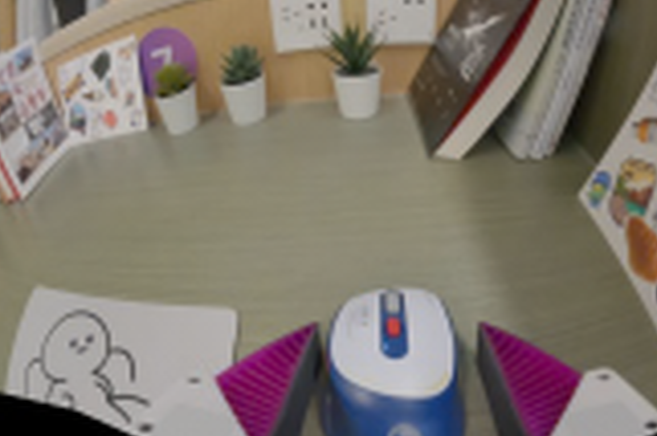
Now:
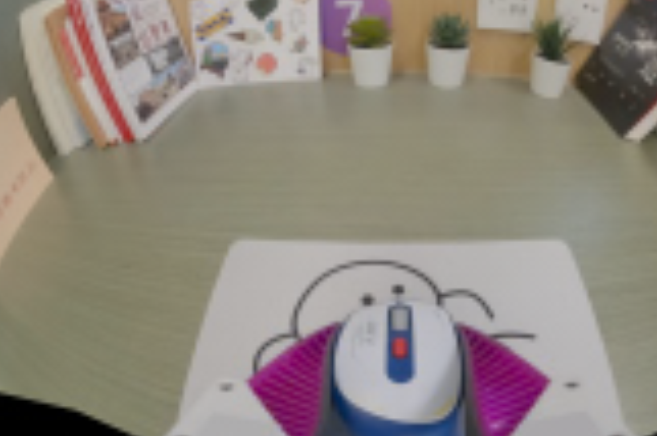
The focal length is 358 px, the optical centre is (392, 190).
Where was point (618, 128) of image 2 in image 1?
[430, 145]
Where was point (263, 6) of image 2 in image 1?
[101, 66]
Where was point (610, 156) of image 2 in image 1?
[391, 187]
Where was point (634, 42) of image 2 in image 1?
[463, 30]
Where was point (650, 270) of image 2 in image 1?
hidden
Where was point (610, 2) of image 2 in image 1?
out of view
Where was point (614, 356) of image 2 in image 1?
out of view
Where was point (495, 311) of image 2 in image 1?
[140, 373]
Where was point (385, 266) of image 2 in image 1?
[91, 317]
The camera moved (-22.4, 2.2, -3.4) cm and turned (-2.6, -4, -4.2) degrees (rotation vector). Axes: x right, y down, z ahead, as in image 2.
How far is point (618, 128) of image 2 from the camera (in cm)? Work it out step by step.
Same point in image 1: (430, 145)
Lens distortion: too large to triangulate
Estimated depth ≈ 39.0 cm
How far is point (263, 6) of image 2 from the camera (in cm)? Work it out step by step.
Same point in image 1: (101, 66)
Lens distortion: too large to triangulate
Estimated depth ≈ 43.7 cm
